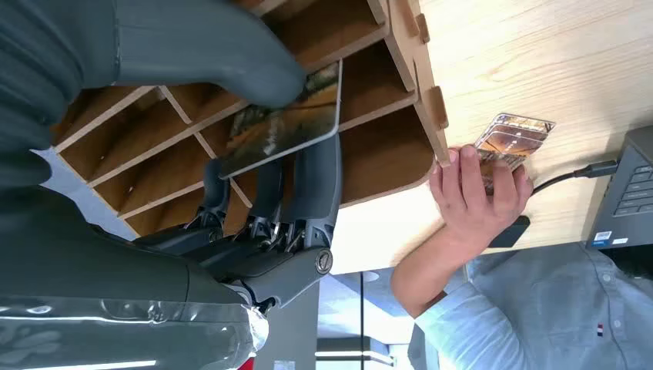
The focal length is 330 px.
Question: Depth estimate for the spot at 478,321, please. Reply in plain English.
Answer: Around 0.451m.

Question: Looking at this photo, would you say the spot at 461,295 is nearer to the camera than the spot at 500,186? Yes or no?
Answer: No

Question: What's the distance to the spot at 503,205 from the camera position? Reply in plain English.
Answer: I'd say 0.309m.

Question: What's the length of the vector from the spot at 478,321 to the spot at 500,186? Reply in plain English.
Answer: Just about 0.239m.

